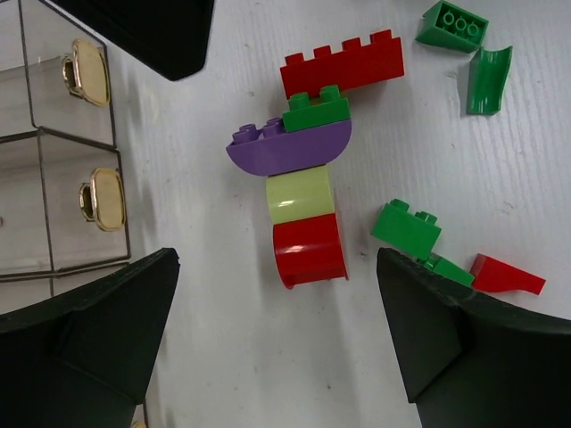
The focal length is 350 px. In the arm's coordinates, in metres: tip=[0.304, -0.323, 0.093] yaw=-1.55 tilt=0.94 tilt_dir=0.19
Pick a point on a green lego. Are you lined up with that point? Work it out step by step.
Green lego: pixel (451, 27)
Spot straight below the gripper: (284, 253)
Offset right in the picture ≈ 0.088 m
Offset up in the picture ≈ 0.126 m
Picture right, in the arm's axes = (cos(yaw), sin(yaw)) = (cos(-1.55), sin(-1.55)) = (0.021, -1.000)
Picture up, in the arm's axes = (-sin(yaw), cos(yaw)) = (1.000, 0.021)
Move = offset right × picture right + offset up × picture up = 0.088 × (0.021, -1.000) + 0.126 × (1.000, 0.021) = (0.128, -0.085) m
New position = tip + move = (0.304, -0.323) + (0.128, -0.085) = (0.432, -0.408) m
Length of the move = √(0.128² + (-0.085)²) = 0.154 m
Lined up (within 0.02 m)? 0.154 ≥ 0.02, so no
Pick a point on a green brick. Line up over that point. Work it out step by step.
Green brick: pixel (413, 234)
Spot straight below the gripper: (284, 253)
Offset right in the picture ≈ 0.063 m
Offset up in the picture ≈ 0.009 m
Picture right, in the arm's axes = (cos(yaw), sin(yaw)) = (cos(-1.55), sin(-1.55)) = (0.021, -1.000)
Picture up, in the arm's axes = (-sin(yaw), cos(yaw)) = (1.000, 0.021)
Move = offset right × picture right + offset up × picture up = 0.063 × (0.021, -1.000) + 0.009 × (1.000, 0.021) = (0.010, -0.063) m
New position = tip + move = (0.304, -0.323) + (0.010, -0.063) = (0.314, -0.386) m
Length of the move = √(0.010² + (-0.063)²) = 0.064 m
Already lined up (within 0.02 m)? 0.064 ≥ 0.02, so no
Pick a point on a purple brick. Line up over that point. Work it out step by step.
Purple brick: pixel (266, 152)
Spot straight below the gripper: (284, 253)
Offset right in the picture ≈ -0.009 m
Offset up in the picture ≈ 0.050 m
Picture right, in the arm's axes = (cos(yaw), sin(yaw)) = (cos(-1.55), sin(-1.55)) = (0.021, -1.000)
Picture up, in the arm's axes = (-sin(yaw), cos(yaw)) = (1.000, 0.021)
Move = offset right × picture right + offset up × picture up = -0.009 × (0.021, -1.000) + 0.050 × (1.000, 0.021) = (0.050, 0.010) m
New position = tip + move = (0.304, -0.323) + (0.050, 0.010) = (0.354, -0.313) m
Length of the move = √(0.050² + 0.010²) = 0.051 m
Already lined up (within 0.02 m)? 0.051 ≥ 0.02, so no
